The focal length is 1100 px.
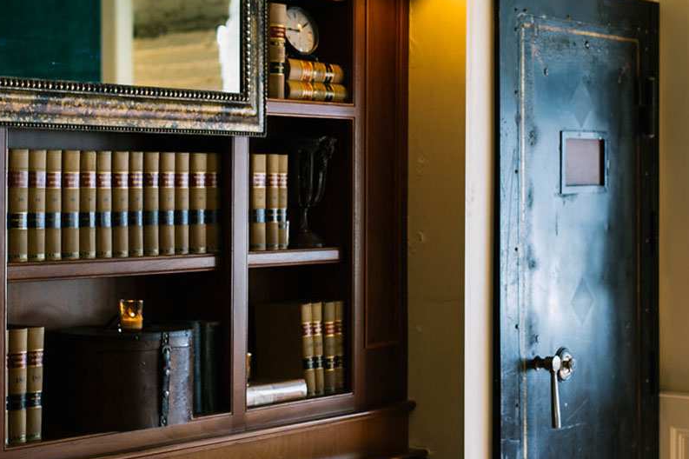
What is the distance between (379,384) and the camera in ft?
11.7

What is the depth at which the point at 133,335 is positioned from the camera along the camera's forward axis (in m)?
2.77

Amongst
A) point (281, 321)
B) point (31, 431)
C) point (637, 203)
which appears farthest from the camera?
point (637, 203)

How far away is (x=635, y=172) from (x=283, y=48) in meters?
1.63

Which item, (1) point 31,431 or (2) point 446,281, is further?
(2) point 446,281

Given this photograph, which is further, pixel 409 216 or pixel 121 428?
pixel 409 216

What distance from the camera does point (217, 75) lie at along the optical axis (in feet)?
9.96

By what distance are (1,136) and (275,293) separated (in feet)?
4.02

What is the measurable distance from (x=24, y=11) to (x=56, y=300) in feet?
2.58

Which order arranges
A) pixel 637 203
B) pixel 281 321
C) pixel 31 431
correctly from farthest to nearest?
1. pixel 637 203
2. pixel 281 321
3. pixel 31 431

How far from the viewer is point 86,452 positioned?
2.74 m

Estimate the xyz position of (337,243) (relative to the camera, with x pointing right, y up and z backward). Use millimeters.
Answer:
(-22, -46, -3507)

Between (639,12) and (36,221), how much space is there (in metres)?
2.54

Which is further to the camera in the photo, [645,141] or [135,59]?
[645,141]

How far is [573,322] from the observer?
387cm

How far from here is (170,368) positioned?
285 cm

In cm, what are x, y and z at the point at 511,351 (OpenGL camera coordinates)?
(54, -40, -362)

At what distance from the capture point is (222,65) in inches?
120

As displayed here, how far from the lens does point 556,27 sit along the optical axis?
3.81 m

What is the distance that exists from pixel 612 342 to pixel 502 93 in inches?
42.9

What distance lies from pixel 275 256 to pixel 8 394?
92cm

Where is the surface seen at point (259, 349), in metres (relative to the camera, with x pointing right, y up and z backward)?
(-0.27, -0.38, -3.45)

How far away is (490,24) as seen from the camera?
3.58m
